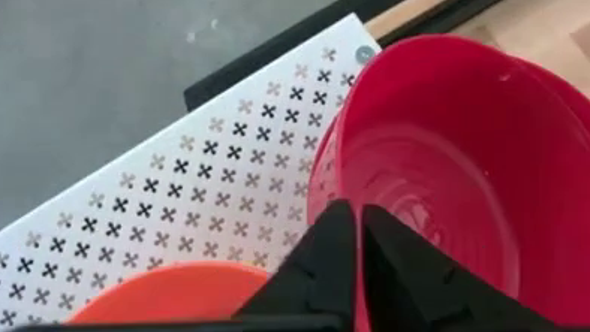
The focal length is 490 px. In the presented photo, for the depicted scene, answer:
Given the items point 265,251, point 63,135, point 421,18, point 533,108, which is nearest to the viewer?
point 533,108

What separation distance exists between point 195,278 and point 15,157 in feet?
4.207

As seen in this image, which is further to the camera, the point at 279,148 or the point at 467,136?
the point at 279,148

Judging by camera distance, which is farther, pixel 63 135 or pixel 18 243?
pixel 63 135

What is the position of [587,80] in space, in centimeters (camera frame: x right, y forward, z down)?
(23.2, 36.7, -6.8)

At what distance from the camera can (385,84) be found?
0.182 m

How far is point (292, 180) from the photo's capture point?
0.738 feet

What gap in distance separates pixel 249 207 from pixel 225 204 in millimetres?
11

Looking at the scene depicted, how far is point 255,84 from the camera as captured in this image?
0.234m

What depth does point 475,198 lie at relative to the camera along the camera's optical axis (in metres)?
0.201

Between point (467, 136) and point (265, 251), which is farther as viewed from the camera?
point (265, 251)

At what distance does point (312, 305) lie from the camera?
0.063 meters

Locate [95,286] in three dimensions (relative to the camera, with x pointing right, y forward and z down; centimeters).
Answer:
(-8.8, 22.0, 5.3)

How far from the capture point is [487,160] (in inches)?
7.80

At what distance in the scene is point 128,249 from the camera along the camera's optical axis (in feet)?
0.728

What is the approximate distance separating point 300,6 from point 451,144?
118.5cm

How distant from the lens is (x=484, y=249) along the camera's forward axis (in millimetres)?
198

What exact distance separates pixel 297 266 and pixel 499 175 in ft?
0.494

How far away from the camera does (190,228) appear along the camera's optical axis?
8.77 inches

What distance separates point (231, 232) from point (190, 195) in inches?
1.00

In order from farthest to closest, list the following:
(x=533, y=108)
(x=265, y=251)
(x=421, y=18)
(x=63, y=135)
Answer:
(x=63, y=135)
(x=421, y=18)
(x=265, y=251)
(x=533, y=108)

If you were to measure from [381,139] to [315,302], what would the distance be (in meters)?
0.137

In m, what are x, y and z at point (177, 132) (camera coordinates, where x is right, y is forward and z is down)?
(-0.055, 0.231, -0.016)
